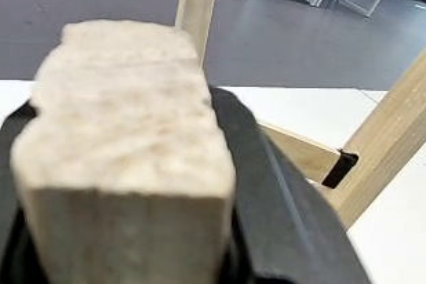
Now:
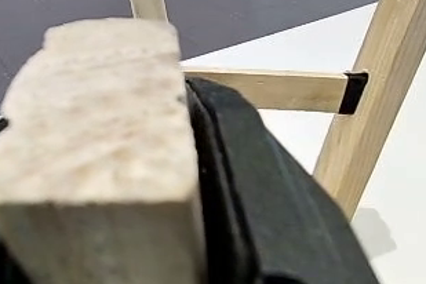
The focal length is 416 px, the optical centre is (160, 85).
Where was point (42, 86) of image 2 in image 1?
moved
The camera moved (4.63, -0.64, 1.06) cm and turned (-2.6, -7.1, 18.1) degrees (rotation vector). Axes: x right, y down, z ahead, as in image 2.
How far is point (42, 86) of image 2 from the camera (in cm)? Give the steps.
Same point in image 1: it moved, so can't triangulate
Estimated depth ≈ 6.9 cm
